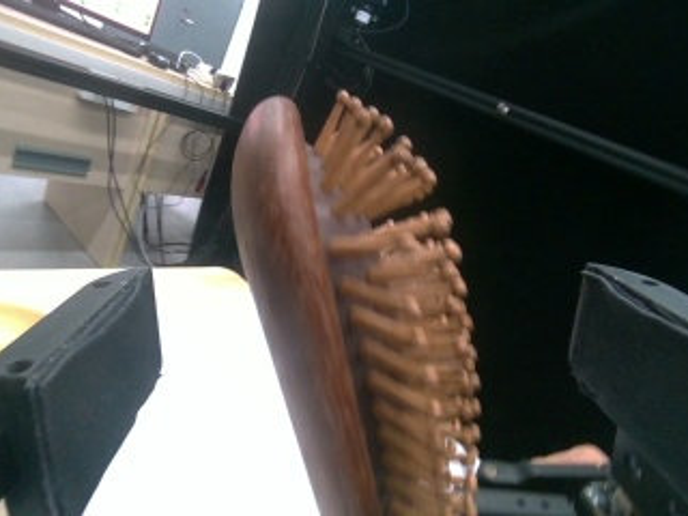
* **deeper of the spot at (x=469, y=265) and the spot at (x=127, y=476):** spot at (x=469, y=265)
* **the spot at (x=585, y=155) distance from lens (feet):** 3.5
* **point-to-point distance the spot at (x=173, y=467)–the spot at (x=162, y=65) (feet):** 4.8
* **foreground pick, the spot at (x=476, y=297) vs the spot at (x=123, y=203):** spot at (x=476, y=297)
* **the spot at (x=173, y=467) vs the spot at (x=162, y=65) closest:** spot at (x=173, y=467)
